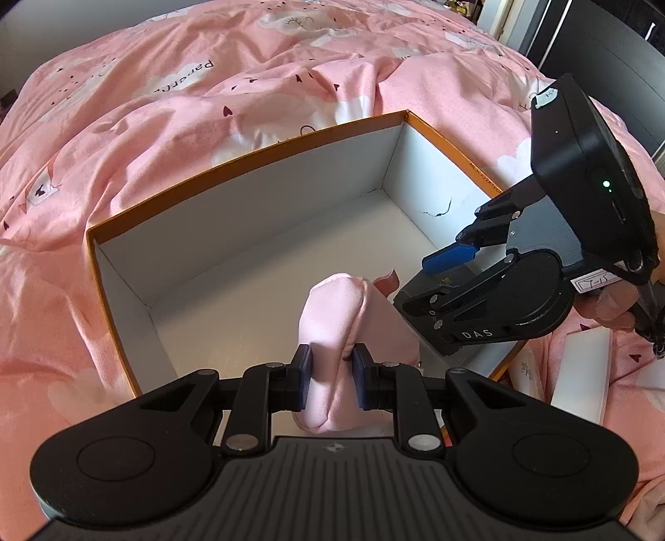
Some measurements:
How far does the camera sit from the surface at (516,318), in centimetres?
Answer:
Approximately 12.7 centimetres.
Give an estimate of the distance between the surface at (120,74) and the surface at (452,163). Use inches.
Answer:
About 23.7 inches.
